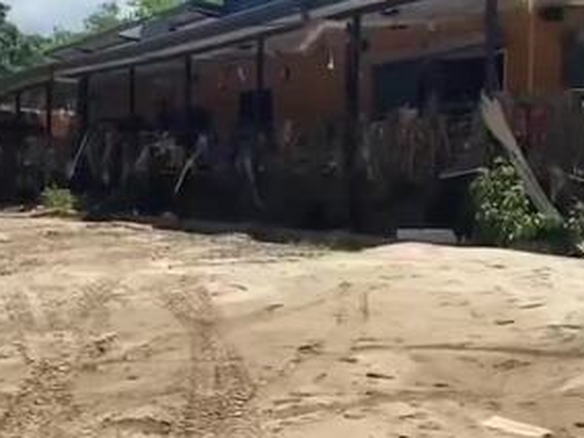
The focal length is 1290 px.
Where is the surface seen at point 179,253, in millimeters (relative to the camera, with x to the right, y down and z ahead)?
(-937, 292, 10774)

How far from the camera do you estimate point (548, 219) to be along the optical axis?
11.1m

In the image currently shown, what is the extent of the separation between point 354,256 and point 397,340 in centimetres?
377

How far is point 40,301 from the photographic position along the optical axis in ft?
25.7

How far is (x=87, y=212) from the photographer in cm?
1847

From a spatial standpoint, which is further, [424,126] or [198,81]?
[198,81]

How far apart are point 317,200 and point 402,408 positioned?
32.2 ft

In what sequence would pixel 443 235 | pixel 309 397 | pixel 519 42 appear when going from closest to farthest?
pixel 309 397
pixel 443 235
pixel 519 42

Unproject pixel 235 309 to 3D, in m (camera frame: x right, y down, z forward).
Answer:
(-0.32, 0.51, 7.26)

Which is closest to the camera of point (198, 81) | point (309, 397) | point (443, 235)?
point (309, 397)

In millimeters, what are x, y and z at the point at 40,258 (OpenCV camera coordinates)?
(-2109, 327, 10760)

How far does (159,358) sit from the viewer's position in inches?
237

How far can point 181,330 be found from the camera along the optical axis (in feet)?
21.9

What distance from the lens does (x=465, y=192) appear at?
12.4 metres

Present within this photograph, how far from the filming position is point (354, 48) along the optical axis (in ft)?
48.1

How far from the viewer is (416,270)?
8.57 metres

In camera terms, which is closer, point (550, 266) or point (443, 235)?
point (550, 266)

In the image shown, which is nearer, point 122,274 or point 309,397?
point 309,397

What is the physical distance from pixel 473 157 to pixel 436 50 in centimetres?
415

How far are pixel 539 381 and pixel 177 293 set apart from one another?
296 cm

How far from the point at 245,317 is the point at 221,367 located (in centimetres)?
122

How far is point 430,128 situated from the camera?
1293cm

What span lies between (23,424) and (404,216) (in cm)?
866
